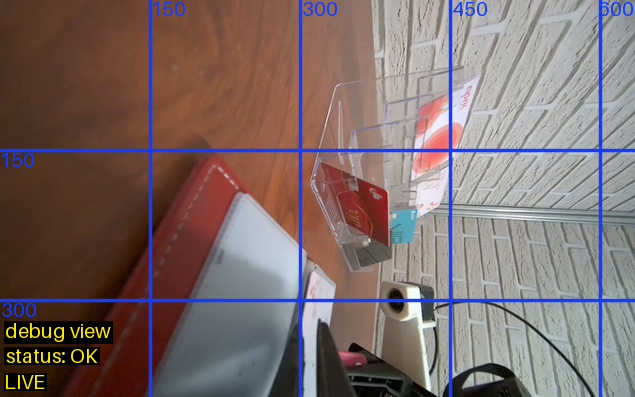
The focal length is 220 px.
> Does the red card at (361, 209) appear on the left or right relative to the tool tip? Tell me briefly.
My answer: right.
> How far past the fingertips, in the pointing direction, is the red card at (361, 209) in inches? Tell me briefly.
About 3.8 inches.
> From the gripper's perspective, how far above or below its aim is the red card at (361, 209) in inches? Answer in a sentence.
You need 0.2 inches up.
